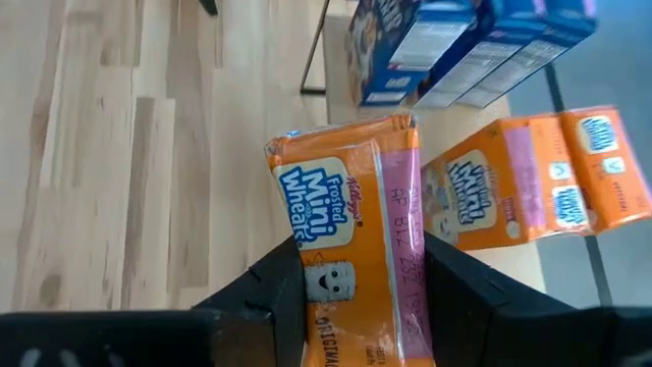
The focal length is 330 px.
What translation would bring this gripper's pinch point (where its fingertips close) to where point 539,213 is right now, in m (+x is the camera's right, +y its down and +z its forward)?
(0.101, -0.003, 0.067)

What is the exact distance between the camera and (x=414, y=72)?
250mm

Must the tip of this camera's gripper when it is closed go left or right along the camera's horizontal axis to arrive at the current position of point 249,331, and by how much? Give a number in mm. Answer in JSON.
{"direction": "left", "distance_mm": 23}

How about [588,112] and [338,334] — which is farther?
[588,112]

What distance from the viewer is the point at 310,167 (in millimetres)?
83

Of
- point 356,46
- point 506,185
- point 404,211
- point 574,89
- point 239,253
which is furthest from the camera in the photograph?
point 574,89

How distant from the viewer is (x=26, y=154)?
1.185ft

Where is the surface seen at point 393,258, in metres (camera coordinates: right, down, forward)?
(0.015, 0.018, 0.082)

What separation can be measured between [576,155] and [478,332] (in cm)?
18.2

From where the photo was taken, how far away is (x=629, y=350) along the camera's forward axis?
3.5 centimetres

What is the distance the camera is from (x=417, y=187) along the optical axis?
0.271 ft

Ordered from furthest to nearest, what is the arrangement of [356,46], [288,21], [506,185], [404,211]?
[288,21] > [356,46] > [506,185] > [404,211]

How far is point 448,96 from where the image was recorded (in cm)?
30.1

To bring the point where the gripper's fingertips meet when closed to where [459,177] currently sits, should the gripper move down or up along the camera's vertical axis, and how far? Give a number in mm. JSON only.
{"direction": "up", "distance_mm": 23}

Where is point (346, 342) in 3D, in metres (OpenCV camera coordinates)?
(0.004, 0.040, 0.084)

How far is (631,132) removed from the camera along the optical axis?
1853 mm

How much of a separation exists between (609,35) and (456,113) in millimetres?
2476

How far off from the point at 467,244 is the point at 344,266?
0.561ft

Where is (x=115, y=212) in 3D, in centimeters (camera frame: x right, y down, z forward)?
(-24.4, 3.2, 36.8)

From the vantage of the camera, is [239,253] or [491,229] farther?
[239,253]

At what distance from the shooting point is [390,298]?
0.270ft

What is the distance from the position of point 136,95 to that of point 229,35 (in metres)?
0.15

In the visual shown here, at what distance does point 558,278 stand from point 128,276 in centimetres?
174.4

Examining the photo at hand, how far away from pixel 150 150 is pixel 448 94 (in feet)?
1.12

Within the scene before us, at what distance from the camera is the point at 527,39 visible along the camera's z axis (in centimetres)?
22.6

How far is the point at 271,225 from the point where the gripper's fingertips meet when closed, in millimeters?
311

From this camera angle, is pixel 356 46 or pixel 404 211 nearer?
pixel 404 211
